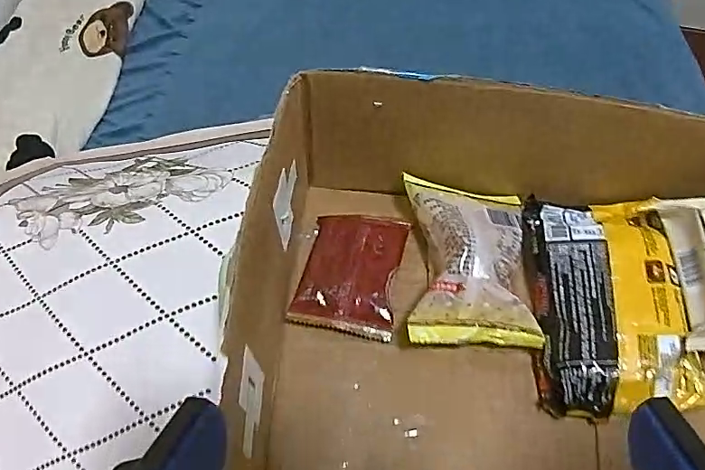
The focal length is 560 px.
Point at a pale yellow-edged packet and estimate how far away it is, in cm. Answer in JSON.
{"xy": [471, 267], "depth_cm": 31.3}
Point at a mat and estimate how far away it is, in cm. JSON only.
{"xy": [60, 303], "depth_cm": 30.9}
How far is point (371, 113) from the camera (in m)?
0.333
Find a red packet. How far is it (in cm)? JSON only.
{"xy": [349, 276], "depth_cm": 33.8}
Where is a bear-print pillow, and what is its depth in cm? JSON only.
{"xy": [60, 32], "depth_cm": 86.0}
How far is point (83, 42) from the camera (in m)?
0.873
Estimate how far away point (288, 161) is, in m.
0.316
